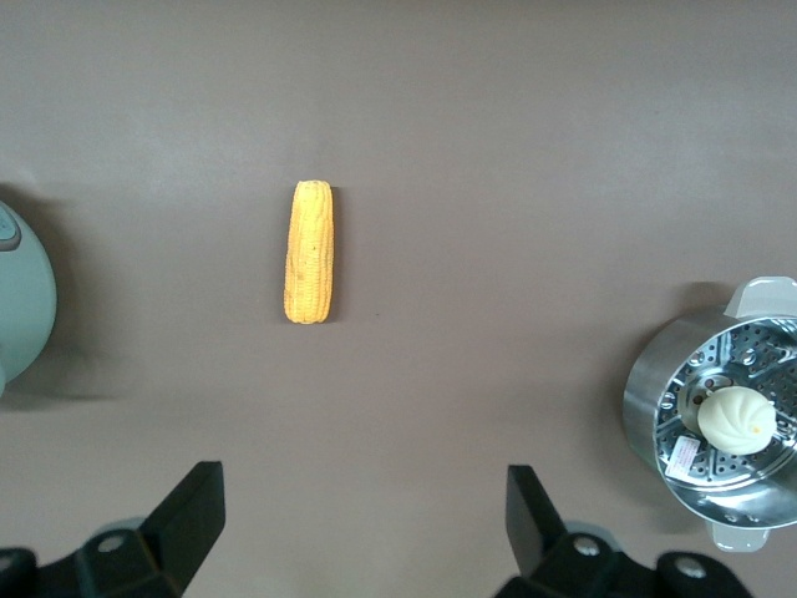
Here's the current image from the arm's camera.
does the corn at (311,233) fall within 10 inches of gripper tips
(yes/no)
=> No
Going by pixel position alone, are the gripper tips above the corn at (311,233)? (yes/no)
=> No
